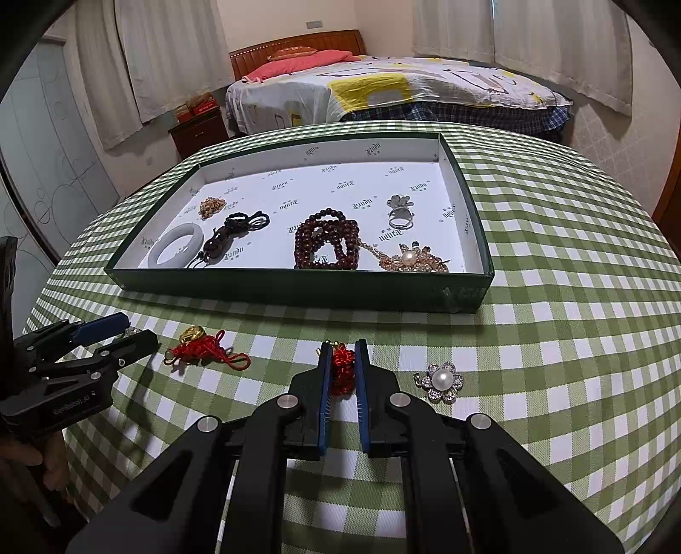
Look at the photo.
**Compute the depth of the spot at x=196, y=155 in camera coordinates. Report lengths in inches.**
21.0 inches

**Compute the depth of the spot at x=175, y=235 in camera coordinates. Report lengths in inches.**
9.4 inches

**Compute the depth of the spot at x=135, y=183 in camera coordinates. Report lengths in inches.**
70.2 inches

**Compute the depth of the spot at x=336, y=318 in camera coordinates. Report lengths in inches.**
6.0 inches

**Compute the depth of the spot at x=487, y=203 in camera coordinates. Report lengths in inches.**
8.1 inches

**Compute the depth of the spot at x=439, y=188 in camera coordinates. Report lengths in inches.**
8.8 inches

